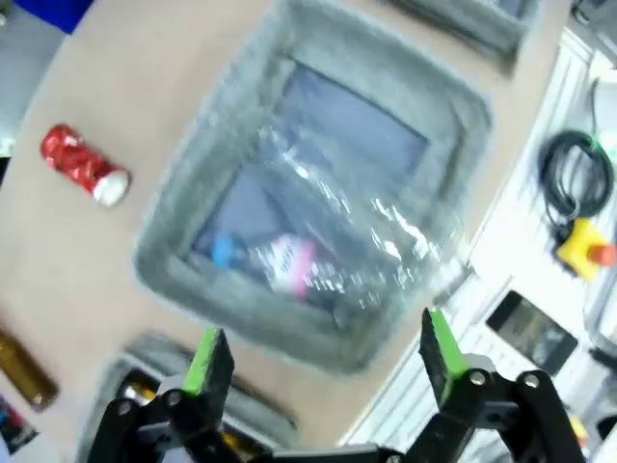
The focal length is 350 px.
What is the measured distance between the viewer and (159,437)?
0.087 meters

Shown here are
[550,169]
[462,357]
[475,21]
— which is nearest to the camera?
[462,357]

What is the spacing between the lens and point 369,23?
0.842ft

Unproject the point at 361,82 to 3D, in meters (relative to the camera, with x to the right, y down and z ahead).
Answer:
(0.056, -0.166, 0.350)

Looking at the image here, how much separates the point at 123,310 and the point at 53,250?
5.40 inches

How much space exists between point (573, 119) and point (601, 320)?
37.2cm

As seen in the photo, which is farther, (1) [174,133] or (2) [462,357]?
(1) [174,133]

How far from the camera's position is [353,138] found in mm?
355

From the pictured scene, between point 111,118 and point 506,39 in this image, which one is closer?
point 506,39

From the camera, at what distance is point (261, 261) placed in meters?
0.330

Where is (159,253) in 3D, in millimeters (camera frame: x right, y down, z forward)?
(-131, 15, 289)

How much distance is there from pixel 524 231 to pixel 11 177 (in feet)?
2.641

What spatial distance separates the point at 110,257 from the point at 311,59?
0.329 meters

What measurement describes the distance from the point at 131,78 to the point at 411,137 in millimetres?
342

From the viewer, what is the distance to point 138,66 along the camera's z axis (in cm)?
36.4

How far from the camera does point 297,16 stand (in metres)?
0.276

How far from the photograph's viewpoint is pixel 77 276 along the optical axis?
0.383 m

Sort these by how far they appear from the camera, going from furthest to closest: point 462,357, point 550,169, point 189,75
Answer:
point 550,169 > point 189,75 > point 462,357

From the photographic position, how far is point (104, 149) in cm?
37.2

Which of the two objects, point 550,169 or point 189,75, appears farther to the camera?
point 550,169

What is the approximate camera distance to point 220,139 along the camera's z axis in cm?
28.9

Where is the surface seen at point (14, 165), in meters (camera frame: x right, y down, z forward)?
(-0.437, -0.106, 0.380)

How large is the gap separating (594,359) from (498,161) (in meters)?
0.465
